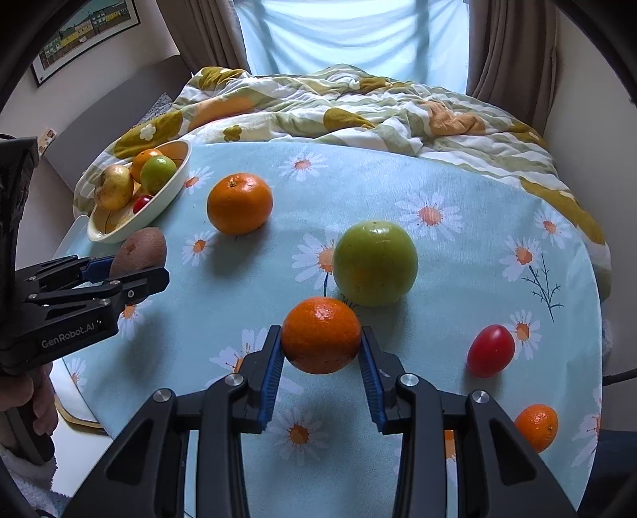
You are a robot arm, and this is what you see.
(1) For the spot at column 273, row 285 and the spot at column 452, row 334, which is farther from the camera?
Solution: spot at column 273, row 285
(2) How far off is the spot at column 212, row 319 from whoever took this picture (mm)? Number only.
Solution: 175
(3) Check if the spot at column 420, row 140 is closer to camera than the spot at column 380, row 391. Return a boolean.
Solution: false
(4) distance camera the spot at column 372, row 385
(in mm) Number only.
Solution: 82
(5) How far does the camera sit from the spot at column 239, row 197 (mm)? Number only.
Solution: 179
